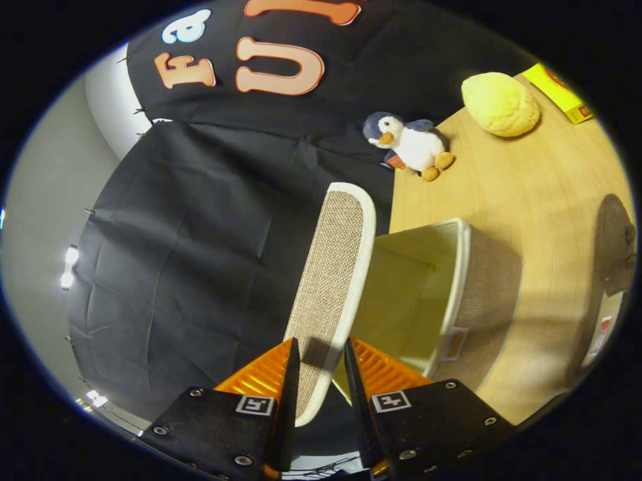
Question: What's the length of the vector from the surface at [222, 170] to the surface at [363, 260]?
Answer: 926 millimetres

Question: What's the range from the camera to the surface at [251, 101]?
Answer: I'd say 682 millimetres.

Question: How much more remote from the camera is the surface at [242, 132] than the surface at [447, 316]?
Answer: My estimate is 681 millimetres.

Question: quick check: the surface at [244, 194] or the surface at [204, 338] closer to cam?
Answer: the surface at [204, 338]

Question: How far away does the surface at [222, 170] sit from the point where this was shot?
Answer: Close to 848 millimetres.

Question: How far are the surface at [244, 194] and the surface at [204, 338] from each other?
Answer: Just about 684 millimetres.

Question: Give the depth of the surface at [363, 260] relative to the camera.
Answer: Looks like 130 millimetres.

